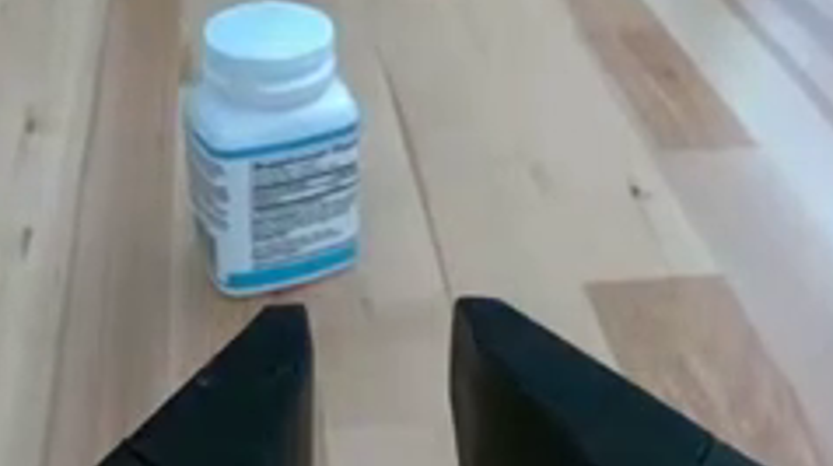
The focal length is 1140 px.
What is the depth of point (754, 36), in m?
0.508
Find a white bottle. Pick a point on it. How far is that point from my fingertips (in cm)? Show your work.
Where the fingertips would meet: pixel (377, 354), depth ≈ 11.0 cm
White bottle: pixel (274, 120), depth ≈ 33.3 cm
Ahead = object depth − fingertip depth = 33.3 − 11.0 = 22.3 cm
Right of the fingertips ≈ -1.0 cm
Down from the fingertips ≈ -2.9 cm
Straight-line distance = √(ahead² + right² + down²) = √(22.3² + (-1.0)² + (-2.9)²) = 22.5 cm
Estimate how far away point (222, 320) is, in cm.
35.6
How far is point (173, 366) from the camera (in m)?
0.339
